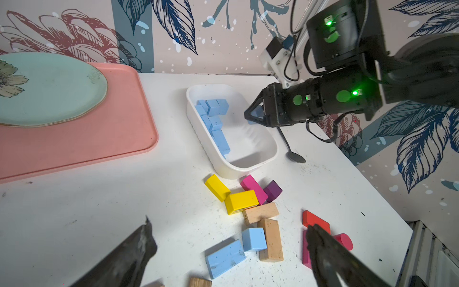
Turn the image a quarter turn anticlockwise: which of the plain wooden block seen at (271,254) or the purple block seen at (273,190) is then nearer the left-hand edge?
the purple block

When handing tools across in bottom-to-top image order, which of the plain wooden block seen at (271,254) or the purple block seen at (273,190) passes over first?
the plain wooden block

